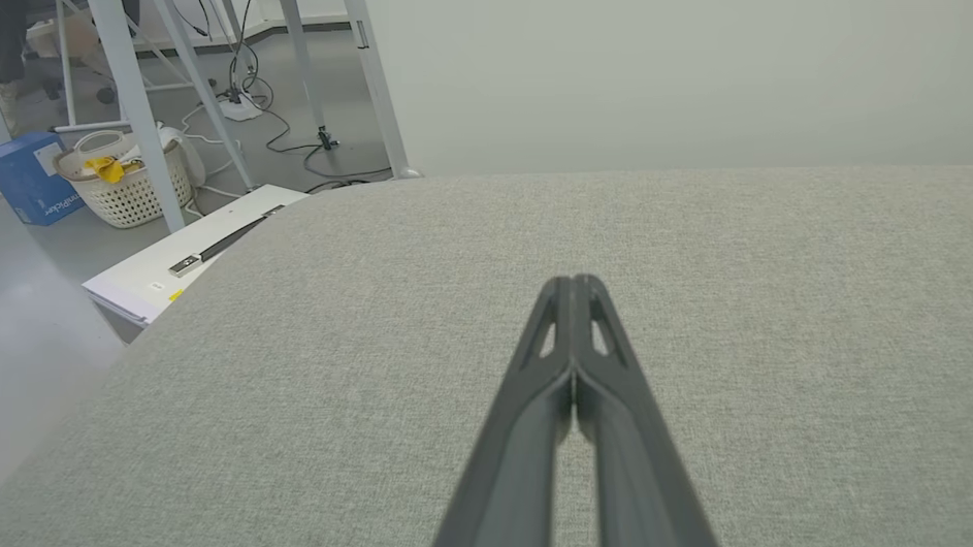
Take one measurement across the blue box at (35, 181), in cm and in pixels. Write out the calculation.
Actual span ≈ 19.2 cm
Opposite edges: (14, 139), (55, 220)
Span in pixels = √((55 − 14)² + (220 − 139)²) = 91 px
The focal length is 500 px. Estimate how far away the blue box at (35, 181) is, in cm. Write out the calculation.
Distance = focal length × actual span / span in pixels = 500 × 19.2 / 91 = 105.5 cm
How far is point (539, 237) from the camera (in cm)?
34.4
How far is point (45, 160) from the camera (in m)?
1.085
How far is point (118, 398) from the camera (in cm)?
27.0
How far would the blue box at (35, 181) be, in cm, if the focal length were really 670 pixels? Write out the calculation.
Distance = focal length × actual span / span in pixels = 670 × 19.2 / 91 = 141.4 cm
